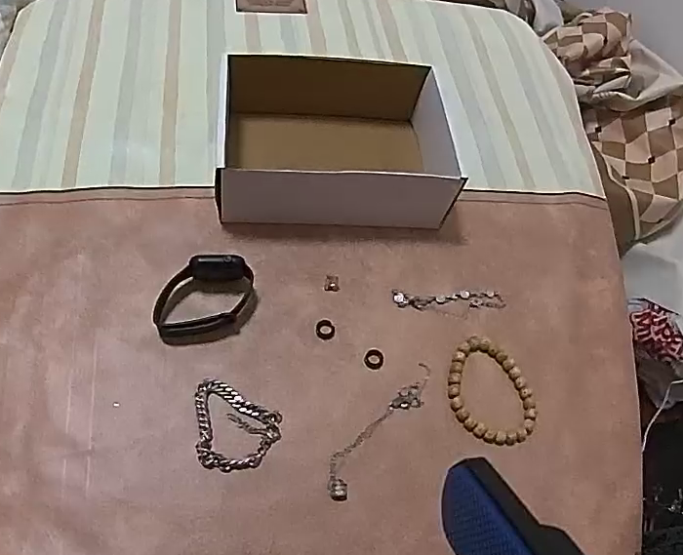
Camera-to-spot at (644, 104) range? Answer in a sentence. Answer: It's 37.1 inches away.
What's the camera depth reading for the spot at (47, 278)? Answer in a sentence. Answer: The camera is 16.3 inches from the spot at (47, 278).
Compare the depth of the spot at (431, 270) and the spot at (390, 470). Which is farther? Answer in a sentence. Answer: The spot at (431, 270) is the farther one.
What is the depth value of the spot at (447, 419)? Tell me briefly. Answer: 16.7 inches.
